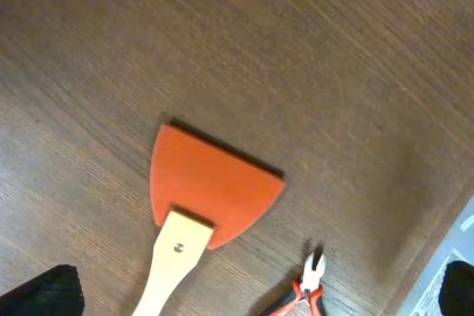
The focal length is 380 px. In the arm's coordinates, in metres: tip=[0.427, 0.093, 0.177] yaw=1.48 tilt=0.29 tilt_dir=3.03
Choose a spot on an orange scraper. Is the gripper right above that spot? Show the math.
Orange scraper: at (214, 191)
Going straight down, the gripper lands at: (261, 153)
Offset right in the image ≈ -0.034 m
Offset up in the image ≈ -0.027 m
Image right, in the arm's axes = (cos(yaw), sin(yaw)) = (cos(1.48), sin(1.48)) = (0.091, 0.996)
Image up, in the arm's axes = (-sin(yaw), cos(yaw)) = (-0.996, 0.091)
Move = offset right · image right + offset up · image up = -0.034 · (0.091, 0.996) + (-0.027) · (-0.996, 0.091) = (0.024, -0.036) m
Target = tip + move = (0.427, 0.093) + (0.024, -0.036) = (0.451, 0.057) m
Distance to move = √(0.024² + (-0.036)²) = 0.043 m
Lined up (within 0.02 m)? 0.043 ≥ 0.02, so no
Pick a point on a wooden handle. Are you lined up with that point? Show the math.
Wooden handle: at (184, 237)
Going straight down, the gripper lands at: (261, 153)
Offset right in the image ≈ -0.055 m
Offset up in the image ≈ -0.060 m
Image right, in the arm's axes = (cos(yaw), sin(yaw)) = (cos(1.48), sin(1.48)) = (0.091, 0.996)
Image up, in the arm's axes = (-sin(yaw), cos(yaw)) = (-0.996, 0.091)
Move = offset right · image right + offset up · image up = -0.055 · (0.091, 0.996) + (-0.060) · (-0.996, 0.091) = (0.055, -0.060) m
Target = tip + move = (0.427, 0.093) + (0.055, -0.060) = (0.482, 0.033) m
Distance to move = √(0.055² + (-0.060)²) = 0.081 m
Lined up (within 0.02 m)? 0.081 ≥ 0.02, so no
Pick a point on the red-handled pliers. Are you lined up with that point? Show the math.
Red-handled pliers: at (306, 284)
Going straight down, the gripper lands at: (261, 153)
Offset right in the image ≈ 0.035 m
Offset up in the image ≈ -0.102 m
Image right, in the arm's axes = (cos(yaw), sin(yaw)) = (cos(1.48), sin(1.48)) = (0.091, 0.996)
Image up, in the arm's axes = (-sin(yaw), cos(yaw)) = (-0.996, 0.091)
Move = offset right · image right + offset up · image up = 0.035 · (0.091, 0.996) + (-0.102) · (-0.996, 0.091) = (0.105, 0.026) m
Target = tip + move = (0.427, 0.093) + (0.105, 0.026) = (0.532, 0.119) m
Distance to move = √(0.105² + 0.026²) = 0.108 m
Lined up (within 0.02 m)? 0.108 ≥ 0.02, so no
